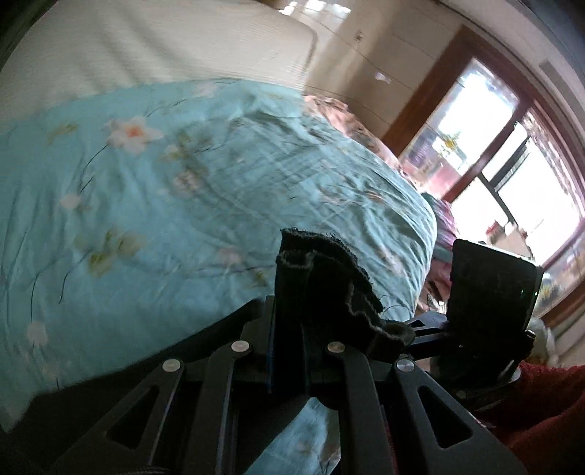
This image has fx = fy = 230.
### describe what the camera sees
A black gripper is in front of a bed with a light blue floral cover, with a pale headboard or pillow at the top, a bright wood-framed window on the right and some red fabric at the lower right.

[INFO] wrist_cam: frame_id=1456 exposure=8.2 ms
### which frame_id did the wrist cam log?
frame_id 1456

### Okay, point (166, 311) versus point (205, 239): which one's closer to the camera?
point (166, 311)

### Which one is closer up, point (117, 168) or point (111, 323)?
Point (111, 323).

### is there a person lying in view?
No, nobody is lying in view.

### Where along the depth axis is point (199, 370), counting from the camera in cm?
It's about 6.9 centimetres away.

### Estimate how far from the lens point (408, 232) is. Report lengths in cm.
Close to 46.5 centimetres.

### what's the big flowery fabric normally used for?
It's normally used to cover a bed.

